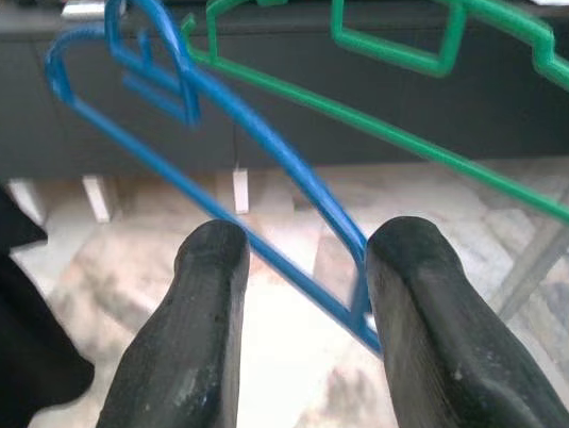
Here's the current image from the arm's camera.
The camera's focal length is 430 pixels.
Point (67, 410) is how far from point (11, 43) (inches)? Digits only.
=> 27.7
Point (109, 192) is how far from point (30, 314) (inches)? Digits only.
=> 25.0
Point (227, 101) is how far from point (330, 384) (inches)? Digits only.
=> 30.9
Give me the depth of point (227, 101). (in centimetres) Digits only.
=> 14.9
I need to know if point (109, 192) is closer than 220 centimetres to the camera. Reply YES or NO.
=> YES
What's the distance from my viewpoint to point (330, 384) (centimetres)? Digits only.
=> 83.2
